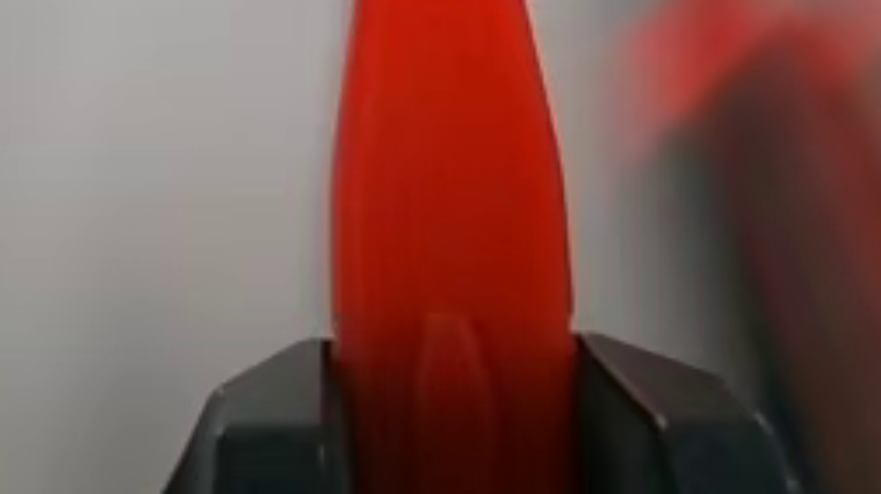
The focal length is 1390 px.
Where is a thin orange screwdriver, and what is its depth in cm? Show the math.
Position in the image: (450, 172)
Endpoints: (333, 308), (573, 298)
Size in the image = √((573 - 333)² + (308 - 298)²) = 240 px
Actual size ≈ 1.5 cm
Depth = focal length × actual size / size in the image = 1390 × 1.5 / 240 = 8.7 cm
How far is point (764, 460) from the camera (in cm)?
7.2
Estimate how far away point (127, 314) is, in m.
0.134
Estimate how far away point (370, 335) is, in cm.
8.7
